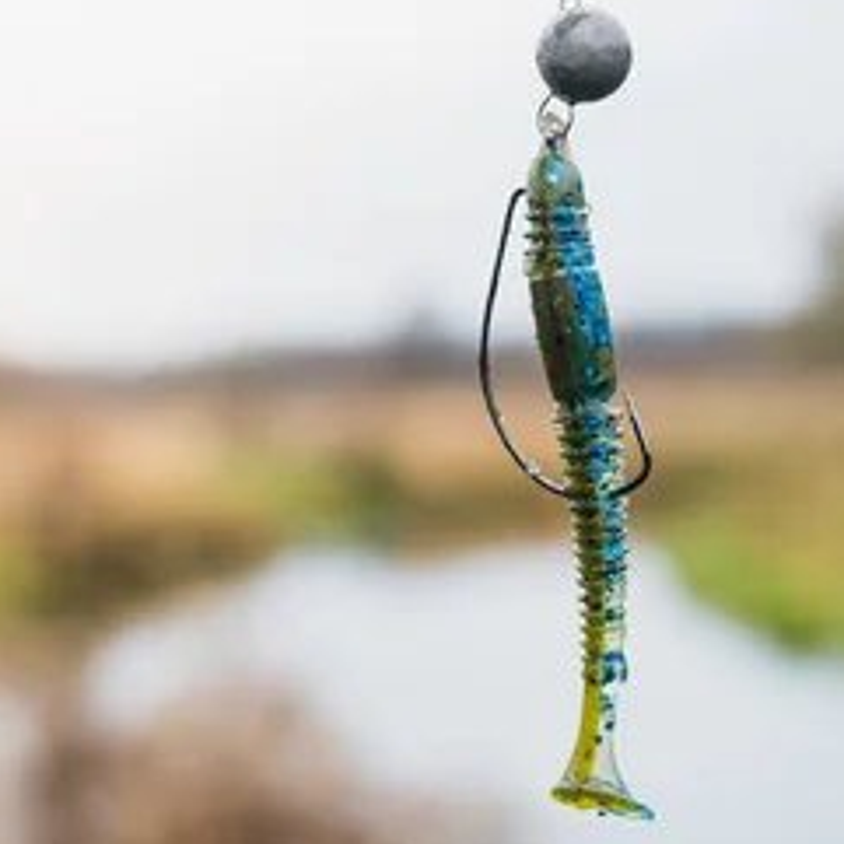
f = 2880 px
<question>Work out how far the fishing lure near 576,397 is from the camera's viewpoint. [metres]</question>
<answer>0.335</answer>
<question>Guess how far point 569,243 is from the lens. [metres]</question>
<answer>0.336</answer>
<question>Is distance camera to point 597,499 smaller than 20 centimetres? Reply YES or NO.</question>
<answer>NO</answer>
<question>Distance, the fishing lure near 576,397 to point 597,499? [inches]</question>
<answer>0.5</answer>
